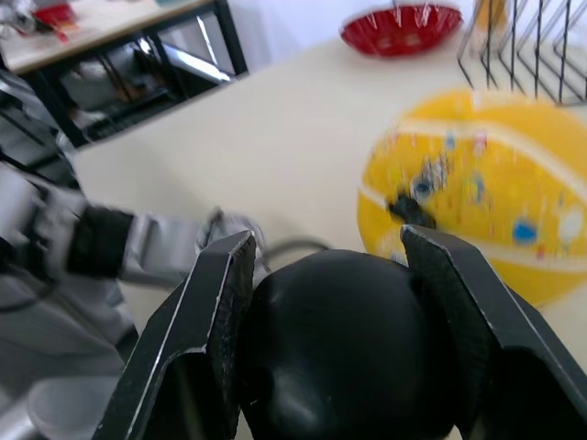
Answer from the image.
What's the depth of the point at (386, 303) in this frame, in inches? Around 2.9 in
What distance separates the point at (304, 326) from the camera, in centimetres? Around 7.1 cm
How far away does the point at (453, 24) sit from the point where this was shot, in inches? Around 26.0 in
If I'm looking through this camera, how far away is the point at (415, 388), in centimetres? Around 6.4 cm
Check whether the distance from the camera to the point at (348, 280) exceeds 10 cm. Nope
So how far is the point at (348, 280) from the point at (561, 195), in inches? Around 7.5 in
